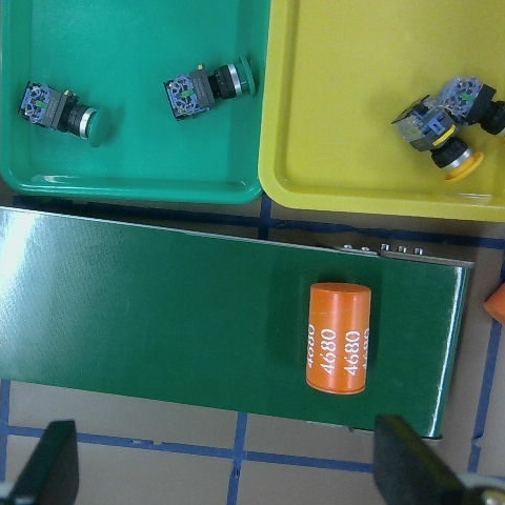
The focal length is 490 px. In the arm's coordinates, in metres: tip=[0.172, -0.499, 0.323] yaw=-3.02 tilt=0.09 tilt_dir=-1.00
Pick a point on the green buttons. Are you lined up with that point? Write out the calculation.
Green buttons: at (58, 106)
Going straight down, the gripper lands at: (213, 311)
Offset right in the picture ≈ -0.135 m
Offset up in the picture ≈ 0.184 m
Picture right, in the arm's axes = (cos(yaw), sin(yaw)) = (cos(-3.02), sin(-3.02)) = (-0.993, -0.121)
Picture up, in the arm's axes = (-sin(yaw), cos(yaw)) = (0.121, -0.993)
Move = offset right × picture right + offset up × picture up = -0.135 × (-0.993, -0.121) + 0.184 × (0.121, -0.993) = (0.156, -0.166) m
Goal = tip + move = (0.172, -0.499) + (0.156, -0.166) = (0.328, -0.665) m
Length of the move = √(0.156² + (-0.166)²) = 0.228 m
Lined up (within 0.02 m)? 0.228 ≥ 0.02, so no
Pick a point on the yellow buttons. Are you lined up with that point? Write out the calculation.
Yellow buttons: at (447, 119)
Going straight down, the gripper lands at: (213, 311)
Offset right in the picture ≈ 0.209 m
Offset up in the picture ≈ 0.160 m
Picture right, in the arm's axes = (cos(yaw), sin(yaw)) = (cos(-3.02), sin(-3.02)) = (-0.993, -0.121)
Picture up, in the arm's axes = (-sin(yaw), cos(yaw)) = (0.121, -0.993)
Move = offset right × picture right + offset up × picture up = 0.209 × (-0.993, -0.121) + 0.160 × (0.121, -0.993) = (-0.188, -0.184) m
Goal = tip + move = (0.172, -0.499) + (-0.188, -0.184) = (-0.016, -0.683) m
Length of the move = √((-0.188)² + (-0.184)²) = 0.263 m
Lined up (within 0.02 m)? 0.263 ≥ 0.02, so no
